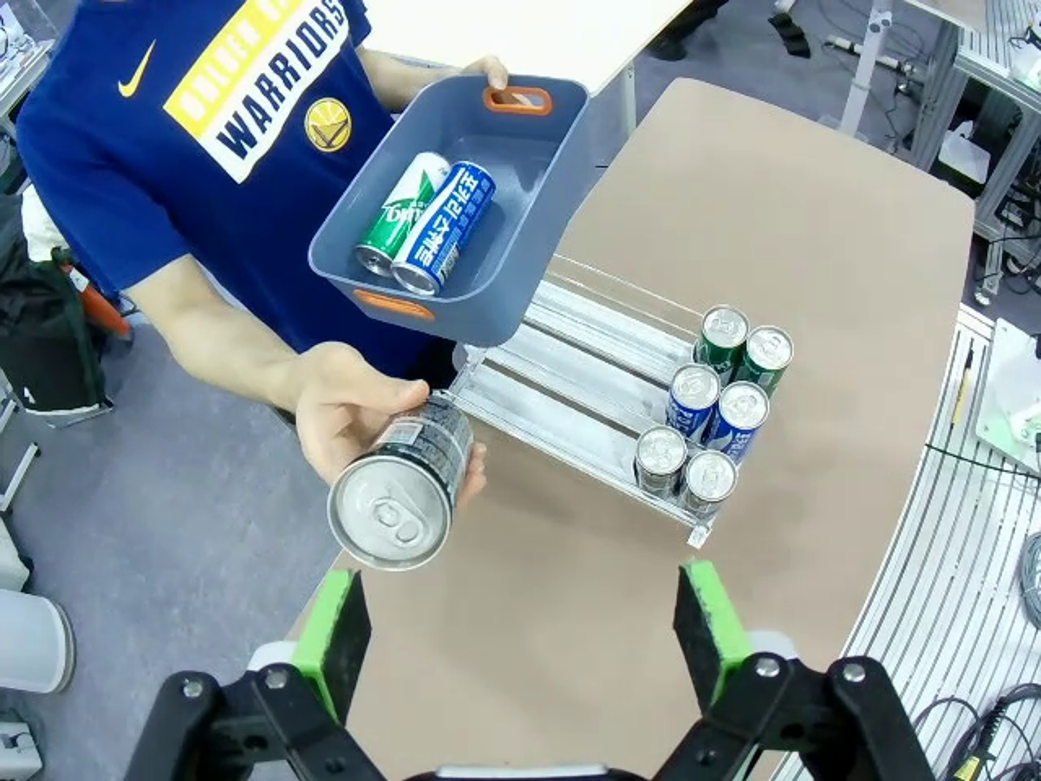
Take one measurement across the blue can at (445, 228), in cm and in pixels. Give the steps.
Real size ≈ 4.9 cm
Edges: (422, 215), (466, 240)
Size in pixels = √((466 - 422)² + (240 - 215)²) = 51 px
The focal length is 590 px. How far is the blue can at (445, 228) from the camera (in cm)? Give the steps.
Depth = focal length · real size / size in pixels = 590 · 4.9 / 51 = 56.7 cm
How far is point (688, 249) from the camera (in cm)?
80.2
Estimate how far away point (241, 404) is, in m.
1.869
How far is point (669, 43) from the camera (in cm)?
221.3
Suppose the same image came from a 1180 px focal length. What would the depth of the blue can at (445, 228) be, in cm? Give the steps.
Depth = focal length · real size / size in pixels = 1180 · 4.9 / 51 = 113.4 cm
